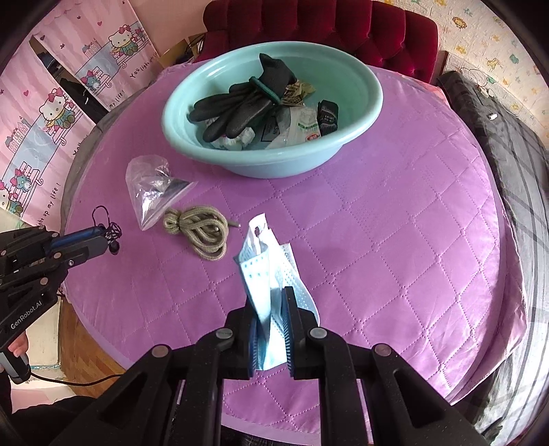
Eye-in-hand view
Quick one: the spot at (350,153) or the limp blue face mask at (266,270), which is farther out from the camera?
The spot at (350,153).
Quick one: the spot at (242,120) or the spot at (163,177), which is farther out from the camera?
The spot at (163,177).
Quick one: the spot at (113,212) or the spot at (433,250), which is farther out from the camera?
The spot at (113,212).
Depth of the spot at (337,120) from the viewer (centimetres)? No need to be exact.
About 25 centimeters.
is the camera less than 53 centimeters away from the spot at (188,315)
Yes.
